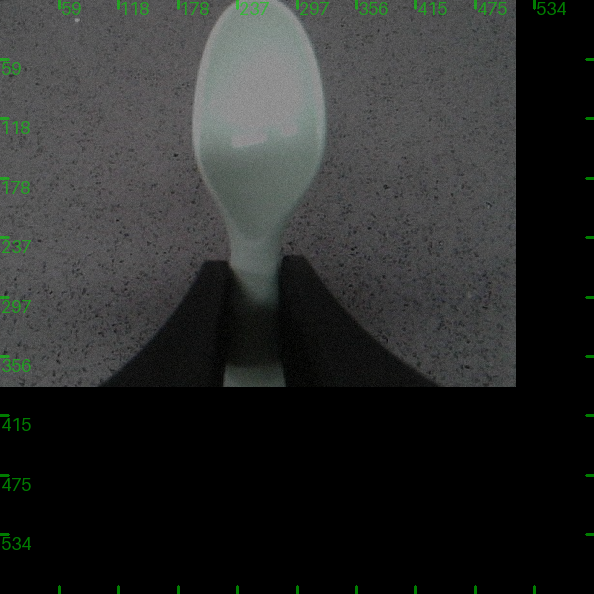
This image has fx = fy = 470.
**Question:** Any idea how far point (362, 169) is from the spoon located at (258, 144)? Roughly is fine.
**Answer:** 22 cm

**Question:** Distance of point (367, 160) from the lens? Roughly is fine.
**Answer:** 34 cm

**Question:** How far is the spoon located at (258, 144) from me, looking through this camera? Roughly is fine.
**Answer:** 13 cm

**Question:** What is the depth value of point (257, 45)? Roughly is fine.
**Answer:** 13 cm

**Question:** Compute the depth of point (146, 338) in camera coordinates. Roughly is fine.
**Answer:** 30 cm

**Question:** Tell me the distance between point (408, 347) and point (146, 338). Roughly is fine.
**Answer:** 16 cm

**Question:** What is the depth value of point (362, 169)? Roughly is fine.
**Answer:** 33 cm

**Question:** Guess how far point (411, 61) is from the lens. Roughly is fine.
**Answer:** 36 cm

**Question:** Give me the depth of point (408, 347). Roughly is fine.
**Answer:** 29 cm

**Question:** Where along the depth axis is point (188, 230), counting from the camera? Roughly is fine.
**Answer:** 32 cm

